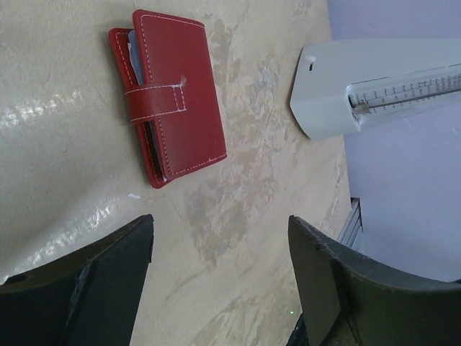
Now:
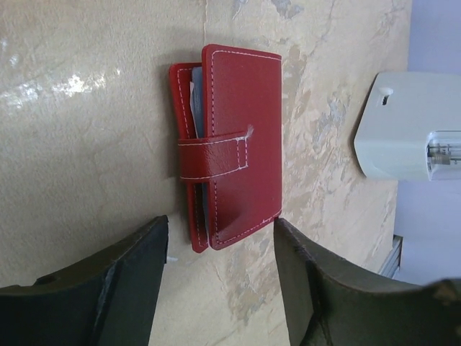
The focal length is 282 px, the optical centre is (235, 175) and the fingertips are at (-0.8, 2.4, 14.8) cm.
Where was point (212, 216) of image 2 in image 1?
[162, 150]
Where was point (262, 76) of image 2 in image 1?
[188, 37]
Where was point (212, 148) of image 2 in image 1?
[152, 92]
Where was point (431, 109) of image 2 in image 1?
[347, 68]
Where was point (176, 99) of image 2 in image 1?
[117, 57]
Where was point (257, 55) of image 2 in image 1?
[181, 21]
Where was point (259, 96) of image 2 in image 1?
[188, 54]
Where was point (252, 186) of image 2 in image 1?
[193, 128]
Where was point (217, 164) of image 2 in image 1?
[158, 105]
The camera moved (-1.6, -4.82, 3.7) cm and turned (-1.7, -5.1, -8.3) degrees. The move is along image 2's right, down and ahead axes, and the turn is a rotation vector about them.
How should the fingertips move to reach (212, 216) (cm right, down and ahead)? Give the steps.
Same point in image 1: (162, 150)
Lens distortion: small
Corrected for the turn = (162, 150) rotated by (1.7, 5.1, 8.3) degrees = (193, 134)
Parallax in y = 134 − 216 = -82 px
Pixels from centre = 134 − 175 = -41 px
Depth = (focal length × move down − pixels from centre × move ahead) / parallax = (282 × (-4.82) − (-41) × 3.7) / (-82) = (-1359.24 − (-151.7)) / (-82) = -1207.54 / (-82) = 14.7 cm
Right of the camera = (x − centre x) × depth / focal length = (212 − 235) × 14.7 / 282 = -1.2 cm
Down from the camera = (y − centre y) × depth / focal length = (216 − 175) × 14.7 / 282 = 2.1 cm
Offset = (right, down, depth) − fingertips = (-1.2, 2.1, 14.7) − (-0.8, 2.4, 14.8) = (-0.4, -0.3, -0.1) cm
Is that point where the fingertips would close? yes
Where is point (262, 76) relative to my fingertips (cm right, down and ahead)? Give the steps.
Same point in image 1: (188, 37)
Lens distortion: small
Corrected for the turn = (188, 37) rotated by (1.7, 5.1, 8.3) degrees = (234, 24)
Parallax in y = 24 − 76 = -52 px
Pixels from centre = 24 − 175 = -151 px
Depth = (focal length × move down − pixels from centre × move ahead) / parallax = (282 × (-4.82) − (-151) × 3.7) / (-52) = (-1359.24 − (-558.7)) / (-52) = -800.54 / (-52) = 15.4 cm
Right of the camera = (x − centre x) × depth / focal length = (262 − 235) × 15.4 / 282 = 1.5 cm
Down from the camera = (y − centre y) × depth / focal length = (76 − 175) × 15.4 / 282 = -5.4 cm
Offset = (right, down, depth) − fingertips = (1.5, -5.4, 15.4) − (-0.8, 2.4, 14.8) = (2.3, -7.8, 0.6) cm
Is that point where the fingertips would close? no
